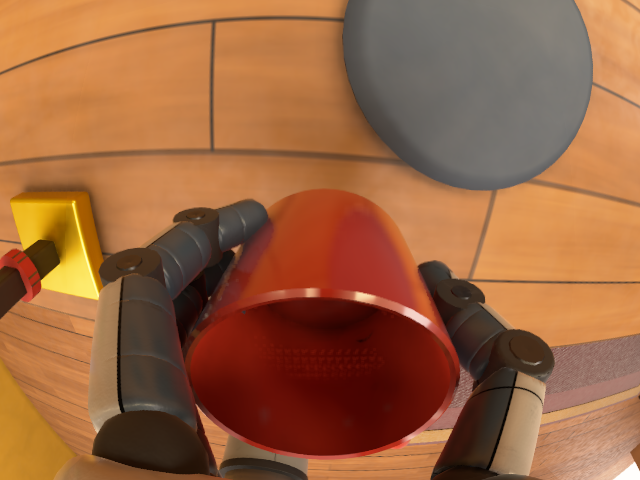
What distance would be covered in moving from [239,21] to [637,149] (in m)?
0.345

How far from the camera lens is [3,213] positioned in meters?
0.232

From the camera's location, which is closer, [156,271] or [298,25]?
[156,271]

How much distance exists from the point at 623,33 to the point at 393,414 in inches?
12.89

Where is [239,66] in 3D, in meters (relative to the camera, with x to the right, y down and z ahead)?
(-0.051, -0.110, 0.182)

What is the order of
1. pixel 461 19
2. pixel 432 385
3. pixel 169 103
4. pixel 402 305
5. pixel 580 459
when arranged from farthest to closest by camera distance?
pixel 580 459
pixel 169 103
pixel 461 19
pixel 432 385
pixel 402 305

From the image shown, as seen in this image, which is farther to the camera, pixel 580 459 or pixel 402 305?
pixel 580 459

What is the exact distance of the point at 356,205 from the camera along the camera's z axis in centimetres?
12.3

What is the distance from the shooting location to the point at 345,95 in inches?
7.46

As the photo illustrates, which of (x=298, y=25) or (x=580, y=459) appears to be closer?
(x=298, y=25)

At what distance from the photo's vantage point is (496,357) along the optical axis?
0.263 feet

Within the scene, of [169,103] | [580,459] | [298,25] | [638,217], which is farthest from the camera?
[580,459]

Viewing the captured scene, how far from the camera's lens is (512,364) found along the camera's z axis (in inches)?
2.96

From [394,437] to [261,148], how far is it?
0.596ft

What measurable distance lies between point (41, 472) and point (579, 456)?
586.7cm

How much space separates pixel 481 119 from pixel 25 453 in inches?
156.57

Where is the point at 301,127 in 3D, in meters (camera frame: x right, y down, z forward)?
(-0.012, -0.072, 0.200)

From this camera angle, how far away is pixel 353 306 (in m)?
0.163

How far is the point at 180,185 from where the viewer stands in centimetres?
21.9

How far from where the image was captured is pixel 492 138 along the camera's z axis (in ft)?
0.583

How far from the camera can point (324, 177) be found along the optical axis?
21.4cm

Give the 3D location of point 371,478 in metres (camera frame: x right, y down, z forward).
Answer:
(0.399, 1.847, 2.017)

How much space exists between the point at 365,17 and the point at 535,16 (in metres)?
0.113
